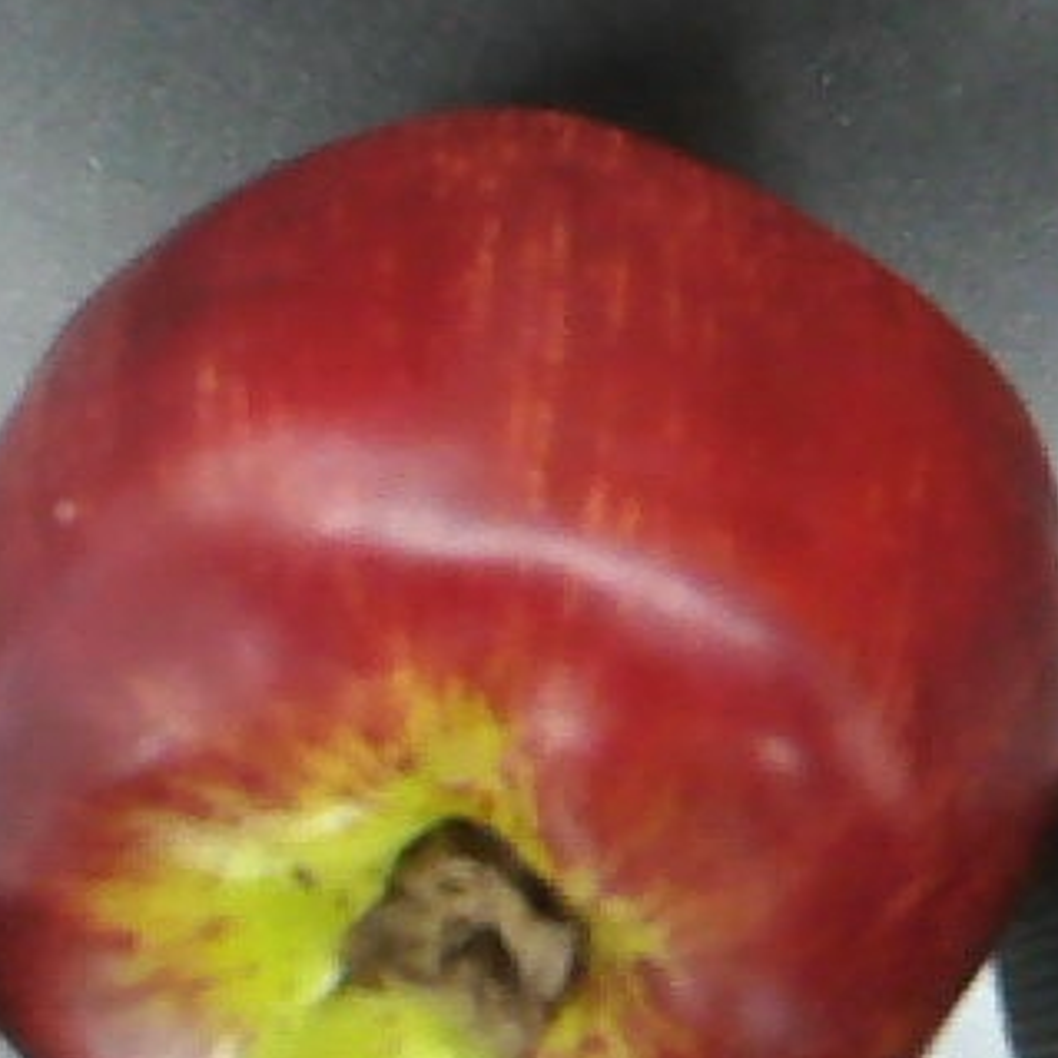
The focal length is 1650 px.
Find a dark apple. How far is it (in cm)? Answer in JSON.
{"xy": [505, 645], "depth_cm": 8.5}
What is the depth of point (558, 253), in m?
0.10
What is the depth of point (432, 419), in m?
0.09
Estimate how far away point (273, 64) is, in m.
0.15
